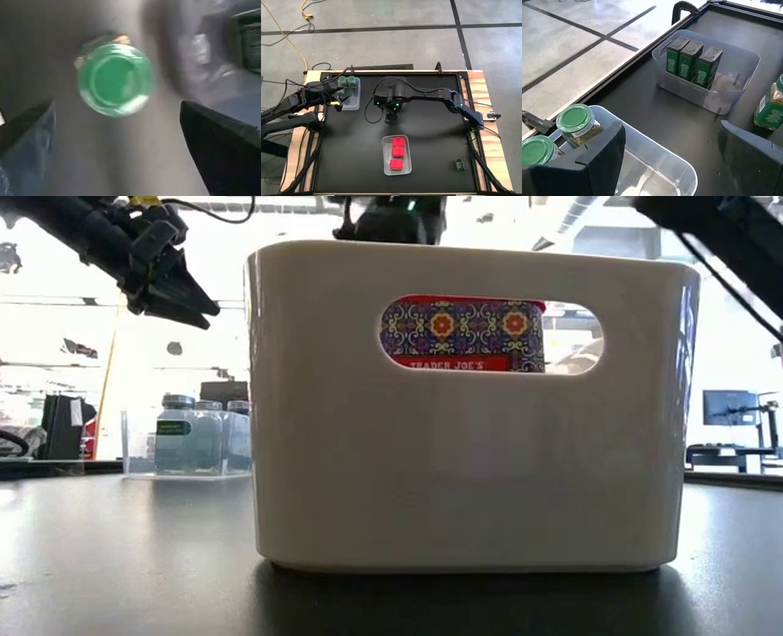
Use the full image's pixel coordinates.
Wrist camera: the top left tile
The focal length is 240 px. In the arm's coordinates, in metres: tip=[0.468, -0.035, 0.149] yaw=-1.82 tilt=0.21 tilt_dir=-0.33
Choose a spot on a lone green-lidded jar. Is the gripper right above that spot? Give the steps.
Lone green-lidded jar: pixel (116, 78)
Where the gripper would land: (115, 97)
Error right in the picture ≈ -0.001 m
Error up in the picture ≈ 0.010 m
Picture right, in the arm's axes = (cos(yaw), sin(yaw)) = (cos(-1.82), sin(-1.82)) = (-0.247, -0.969)
Picture up, in the arm's axes = (-sin(yaw), cos(yaw)) = (0.969, -0.247)
Move = error right * picture right + error up * picture up = -0.001 * (-0.247, -0.969) + 0.010 * (0.969, -0.247) = (0.010, -0.002) m
New position = tip + move = (0.468, -0.035) + (0.010, -0.002) = (0.478, -0.037) m
Distance to move = sqrt(0.010^2 + (-0.002)^2) = 0.010 m
Lined up (within 0.02 m)? 0.010 < 0.02, so yes
